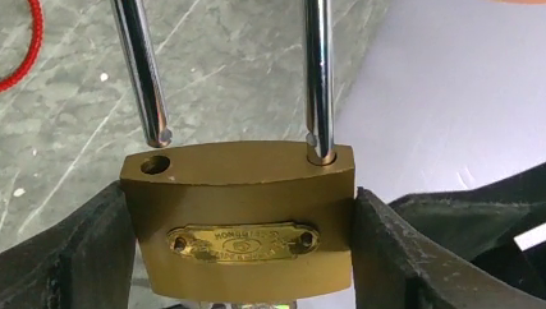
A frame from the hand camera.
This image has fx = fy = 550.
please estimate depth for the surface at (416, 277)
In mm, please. 86 mm
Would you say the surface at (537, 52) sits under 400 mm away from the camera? no
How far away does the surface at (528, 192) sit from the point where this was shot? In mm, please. 220 mm
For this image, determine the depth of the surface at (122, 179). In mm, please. 132 mm
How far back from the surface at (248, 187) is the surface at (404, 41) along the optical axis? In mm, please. 714 mm
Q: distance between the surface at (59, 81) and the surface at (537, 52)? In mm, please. 662 mm
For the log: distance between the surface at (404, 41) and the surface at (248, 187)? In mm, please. 765 mm
